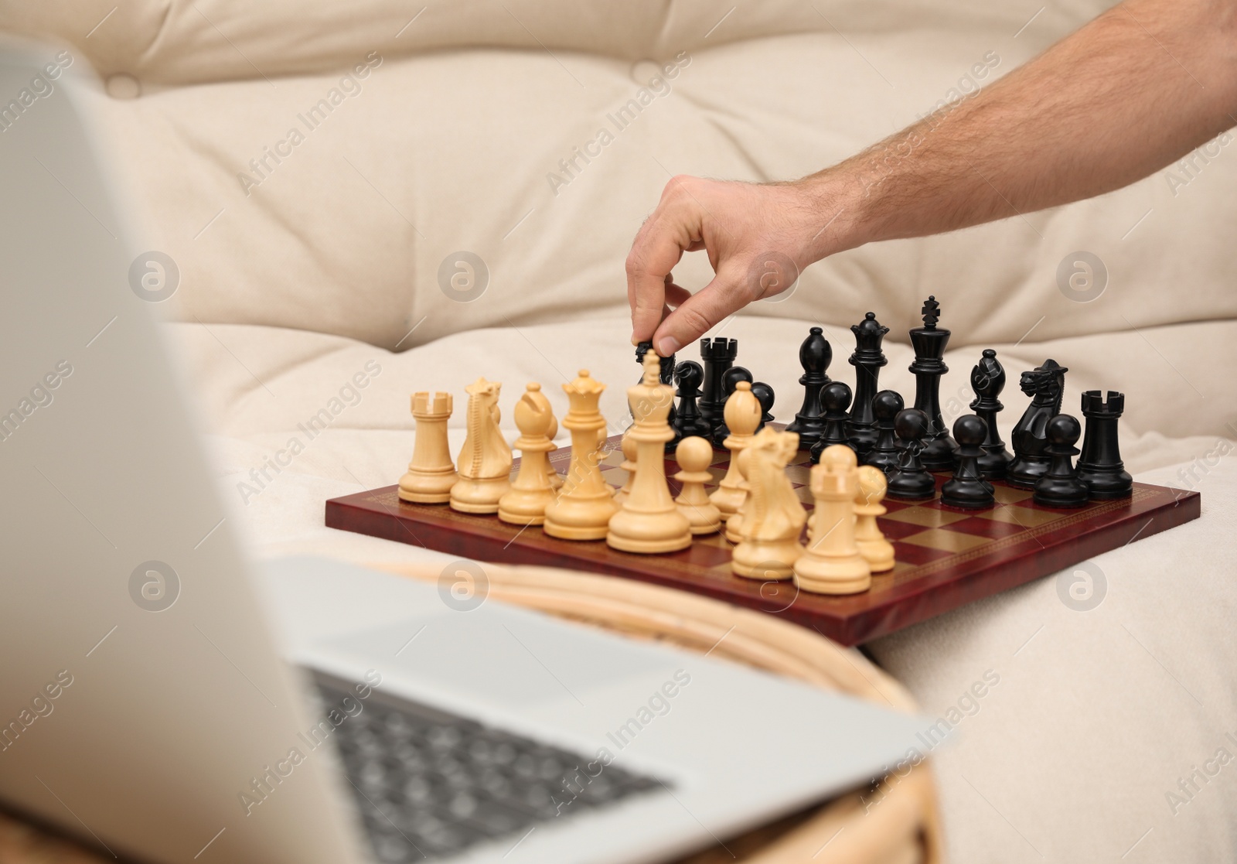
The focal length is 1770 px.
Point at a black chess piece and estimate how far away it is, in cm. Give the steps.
Position in the image: (931, 387)
Edge pixels: (928, 297), (937, 469)
Apparent size = √((937 - 928)² + (469 - 297)²) = 172 px
Real size ≈ 9.2 cm
Depth = focal length · real size / apparent size = 1770 · 9.2 / 172 = 94.7 cm
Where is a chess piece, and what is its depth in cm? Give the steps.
Position in the image: (649, 483)
Edge pixels: (649, 552), (651, 352)
Apparent size = √((651 - 649)² + (552 - 352)²) = 200 px
Real size ≈ 9.2 cm
Depth = focal length · real size / apparent size = 1770 · 9.2 / 200 = 81.4 cm
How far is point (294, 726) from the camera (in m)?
0.465
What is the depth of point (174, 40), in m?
1.197
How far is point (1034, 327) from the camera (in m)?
1.279
